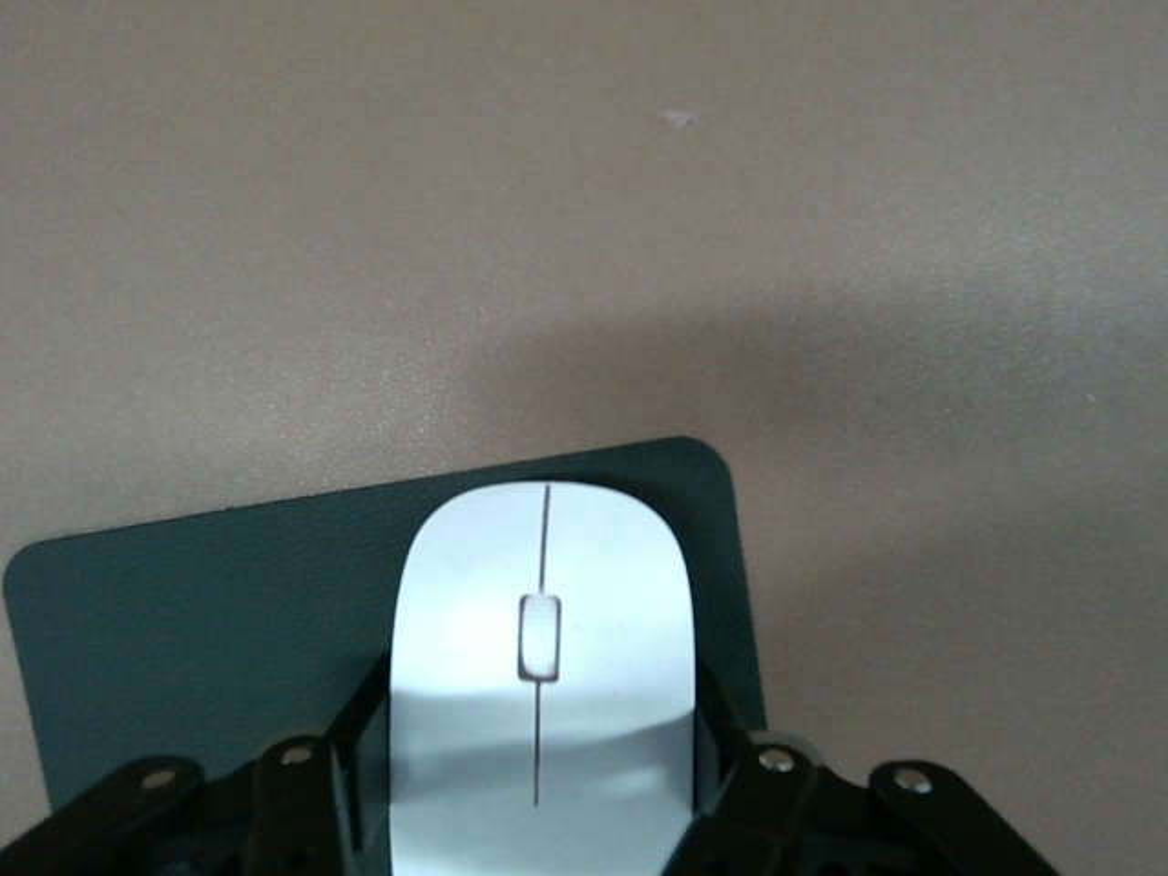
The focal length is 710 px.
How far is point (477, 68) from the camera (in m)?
0.146
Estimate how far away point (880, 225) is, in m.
0.145
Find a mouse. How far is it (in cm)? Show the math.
Pixel: (544, 665)
Edge pixels: (389, 677), (694, 677)
Size in the image = 694 - 389 = 305 px
Actual size ≈ 5.6 cm
Distance from the camera = focal length × actual size / size in the image = 710 × 5.6 / 305 = 13.0 cm
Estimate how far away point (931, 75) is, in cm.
14.3
